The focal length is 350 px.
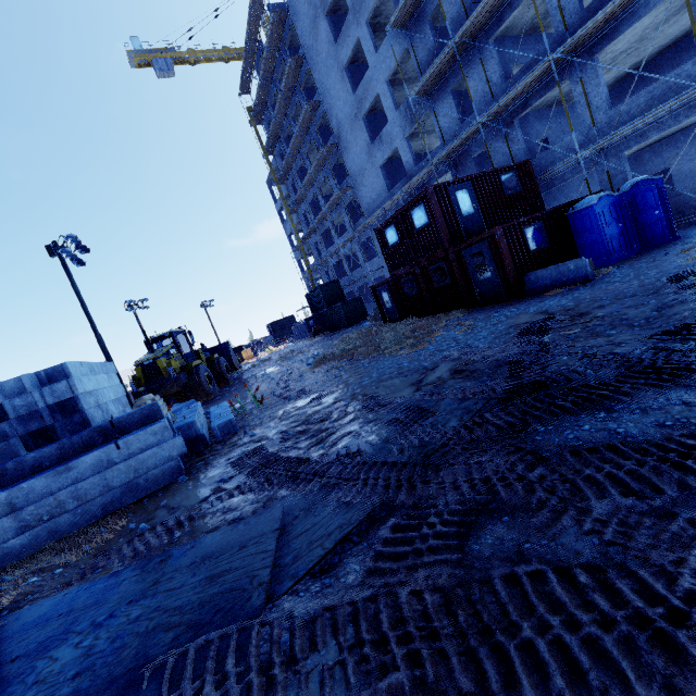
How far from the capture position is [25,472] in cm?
629

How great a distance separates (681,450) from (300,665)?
10.4 feet

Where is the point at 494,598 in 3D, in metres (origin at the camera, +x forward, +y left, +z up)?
(2.09, -0.88, -1.51)

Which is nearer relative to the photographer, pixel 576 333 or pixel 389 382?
pixel 576 333

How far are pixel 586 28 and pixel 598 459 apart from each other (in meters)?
17.2

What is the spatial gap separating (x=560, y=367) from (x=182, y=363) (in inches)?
697

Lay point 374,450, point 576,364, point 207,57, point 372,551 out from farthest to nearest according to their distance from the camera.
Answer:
point 207,57 > point 576,364 > point 374,450 > point 372,551

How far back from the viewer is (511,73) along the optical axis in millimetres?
18516

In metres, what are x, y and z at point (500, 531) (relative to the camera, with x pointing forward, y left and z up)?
(2.69, -1.18, -1.42)

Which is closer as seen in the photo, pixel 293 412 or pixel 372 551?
pixel 372 551

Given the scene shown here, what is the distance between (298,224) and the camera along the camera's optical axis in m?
52.4

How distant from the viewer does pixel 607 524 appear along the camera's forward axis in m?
2.35

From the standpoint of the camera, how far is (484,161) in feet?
74.9

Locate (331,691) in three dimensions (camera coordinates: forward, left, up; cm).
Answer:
(189, 9, -186)

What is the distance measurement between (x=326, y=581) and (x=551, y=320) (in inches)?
298

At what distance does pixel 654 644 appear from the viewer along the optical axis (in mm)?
1588

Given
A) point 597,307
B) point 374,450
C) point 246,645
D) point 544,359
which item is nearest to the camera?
point 246,645

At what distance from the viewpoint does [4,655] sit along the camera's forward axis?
10.7 ft

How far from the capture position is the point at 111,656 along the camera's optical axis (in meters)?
2.73

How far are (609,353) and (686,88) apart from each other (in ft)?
47.2

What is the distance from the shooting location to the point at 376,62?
24.5 meters

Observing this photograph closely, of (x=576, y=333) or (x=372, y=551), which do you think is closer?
(x=372, y=551)

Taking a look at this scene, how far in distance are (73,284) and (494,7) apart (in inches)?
1019
